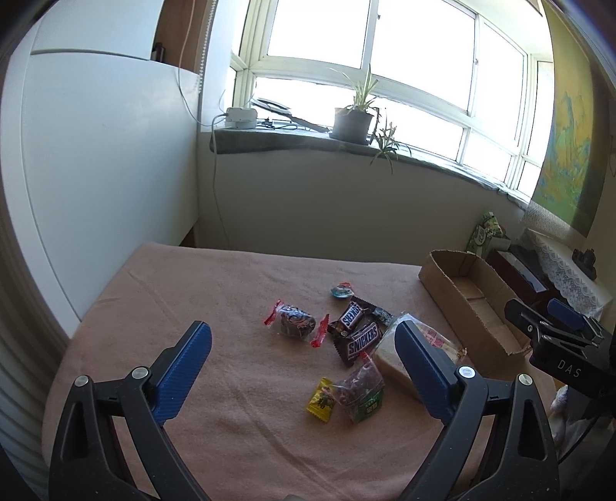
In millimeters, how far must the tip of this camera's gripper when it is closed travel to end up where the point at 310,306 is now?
224

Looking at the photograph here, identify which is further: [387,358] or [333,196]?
[333,196]

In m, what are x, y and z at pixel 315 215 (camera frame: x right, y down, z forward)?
(0.041, -0.142, 0.821)

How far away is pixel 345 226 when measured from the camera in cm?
85.3

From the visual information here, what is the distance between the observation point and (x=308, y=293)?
0.372 meters

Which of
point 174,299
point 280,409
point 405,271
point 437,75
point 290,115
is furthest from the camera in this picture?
point 437,75

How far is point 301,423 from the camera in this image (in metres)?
0.199

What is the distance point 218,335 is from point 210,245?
2.136ft

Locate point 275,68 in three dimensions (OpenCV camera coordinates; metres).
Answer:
(-0.167, -1.119, 1.087)

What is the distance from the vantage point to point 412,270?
0.460m

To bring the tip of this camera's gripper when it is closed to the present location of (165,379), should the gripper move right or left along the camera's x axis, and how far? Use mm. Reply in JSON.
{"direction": "left", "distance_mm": 48}

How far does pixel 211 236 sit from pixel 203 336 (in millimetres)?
812

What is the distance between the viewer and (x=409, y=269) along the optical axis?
0.462 meters

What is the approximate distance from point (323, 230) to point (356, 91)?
53.2 centimetres

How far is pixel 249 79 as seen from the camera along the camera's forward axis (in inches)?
43.39

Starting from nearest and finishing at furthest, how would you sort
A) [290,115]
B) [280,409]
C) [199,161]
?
[280,409] < [199,161] < [290,115]

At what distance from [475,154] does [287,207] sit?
1.693m

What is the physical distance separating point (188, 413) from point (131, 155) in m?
0.450

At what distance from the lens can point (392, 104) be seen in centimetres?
123.6

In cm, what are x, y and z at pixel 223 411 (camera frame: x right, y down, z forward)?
(-8.2, 16.0, 19.5)

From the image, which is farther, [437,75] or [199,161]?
[437,75]

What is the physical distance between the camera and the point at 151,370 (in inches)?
2.57

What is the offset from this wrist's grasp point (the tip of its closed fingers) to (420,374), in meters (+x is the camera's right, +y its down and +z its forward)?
(0.047, 0.012, -0.053)

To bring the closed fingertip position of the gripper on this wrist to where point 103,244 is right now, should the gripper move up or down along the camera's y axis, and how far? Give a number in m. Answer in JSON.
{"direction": "up", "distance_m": 0.054}

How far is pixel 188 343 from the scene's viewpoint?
0.086 meters

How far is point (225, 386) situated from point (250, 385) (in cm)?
2.8

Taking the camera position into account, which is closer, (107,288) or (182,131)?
(107,288)
